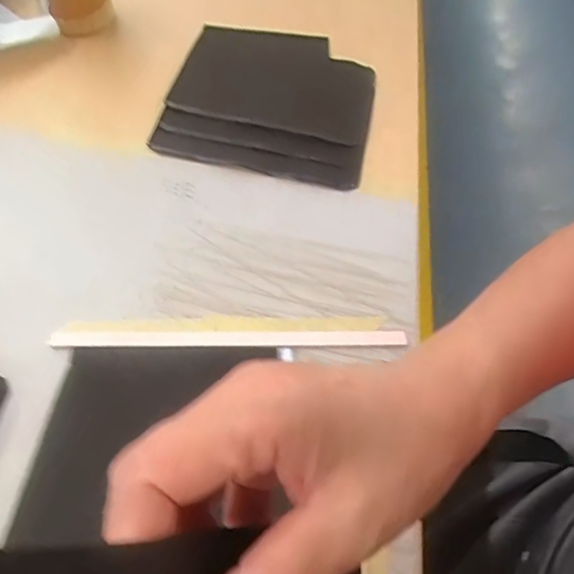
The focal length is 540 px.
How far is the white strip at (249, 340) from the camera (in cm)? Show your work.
Endpoints: (48, 340), (406, 337)
Physical size ≈ 22.3 cm
Size in the image = √((406 − 48)² + (340 − 337)²) = 358 px
Depth = focal length × physical size / size in the image = 540 × 22.3 / 358 = 33.6 cm
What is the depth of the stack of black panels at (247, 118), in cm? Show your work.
Endpoints: (173, 82), (371, 121)
Physical size ≈ 17.5 cm
Size in the image = √((371 − 173)² + (121 − 82)²) = 202 px
Depth = focal length × physical size / size in the image = 540 × 17.5 / 202 = 46.8 cm
